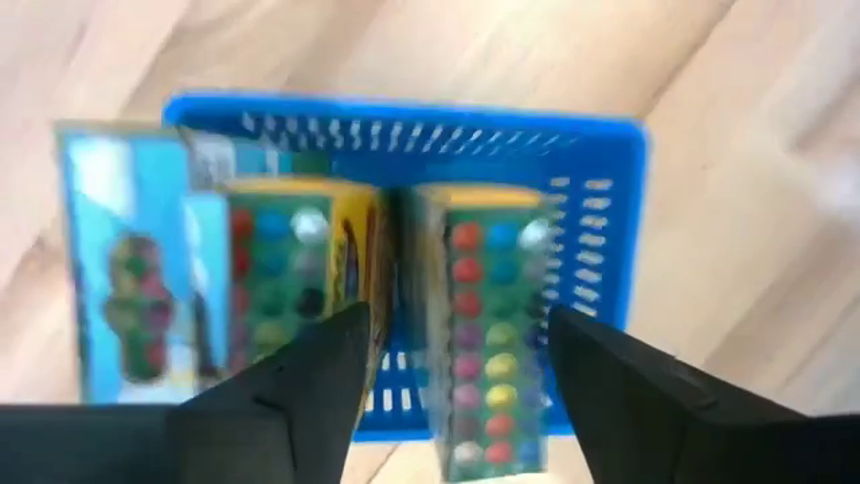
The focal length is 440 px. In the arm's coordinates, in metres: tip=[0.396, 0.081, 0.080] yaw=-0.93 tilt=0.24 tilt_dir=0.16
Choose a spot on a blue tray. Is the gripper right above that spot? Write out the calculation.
Blue tray: at (520, 136)
Spot straight below the gripper: (468, 318)
Offset right in the image ≈ 0.027 m
Offset up in the image ≈ 0.048 m
Image right, in the arm's axes = (cos(yaw), sin(yaw)) = (cos(-0.93), sin(-0.93)) = (0.598, -0.802)
Image up, in the arm's axes = (-sin(yaw), cos(yaw)) = (0.802, 0.598)
Move = offset right * image right + offset up * image up = 0.027 * (0.598, -0.802) + 0.048 * (0.802, 0.598) = (0.055, 0.007) m
New position = tip + move = (0.396, 0.081) + (0.055, 0.007) = (0.451, 0.088) m
Length of the move = sqrt(0.055^2 + 0.007^2) = 0.055 m
Lined up (within 0.02 m)? 0.055 >= 0.02, so no
